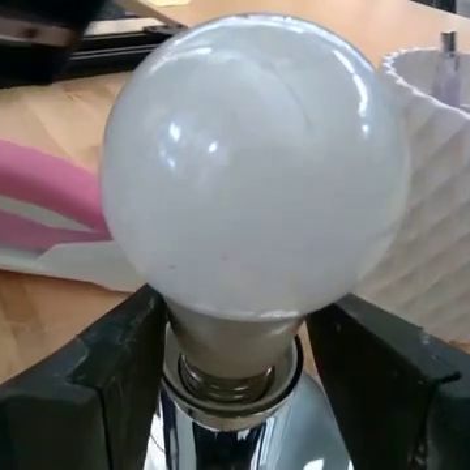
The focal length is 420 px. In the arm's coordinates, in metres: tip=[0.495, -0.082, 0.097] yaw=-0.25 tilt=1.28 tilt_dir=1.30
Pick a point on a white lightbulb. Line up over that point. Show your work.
White lightbulb: at (257, 171)
Where the gripper would land: (209, 468)
Offset right in the image ~ -0.007 m, after correcting for the viewing angle (in raw pixels, the point is right of the landing spot)
Offset up in the image ~ -0.026 m, after correcting for the viewing angle (in raw pixels, the point is above the landing spot)
Image right, in the arm's axes = (cos(yaw), sin(yaw)) = (cos(-0.25), sin(-0.25)) = (0.969, -0.247)
Image up, in the arm's axes = (-sin(yaw), cos(yaw)) = (0.247, 0.969)
Move = offset right * image right + offset up * image up = -0.007 * (0.969, -0.247) + (-0.026) * (0.247, 0.969) = (-0.013, -0.023) m
Goal = tip + move = (0.495, -0.082) + (-0.013, -0.023) = (0.482, -0.105) m
Distance to move = sqrt((-0.013)**2 + (-0.023)**2) = 0.026 m
Lined up already (within 0.02 m)? 0.026 >= 0.02, so no
